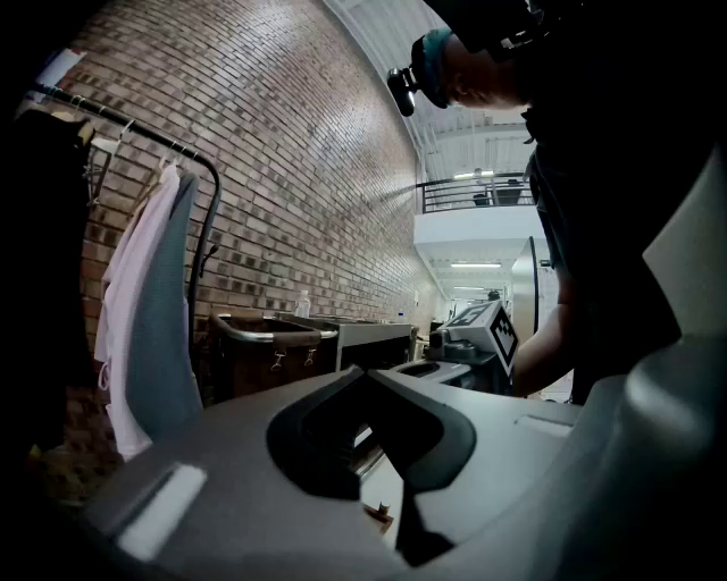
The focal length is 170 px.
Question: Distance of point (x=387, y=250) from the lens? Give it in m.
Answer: 2.05 metres.

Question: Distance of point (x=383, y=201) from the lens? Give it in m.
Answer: 1.92 metres.

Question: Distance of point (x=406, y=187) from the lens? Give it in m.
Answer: 2.68 metres.

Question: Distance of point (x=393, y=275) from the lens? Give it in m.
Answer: 2.22 metres.

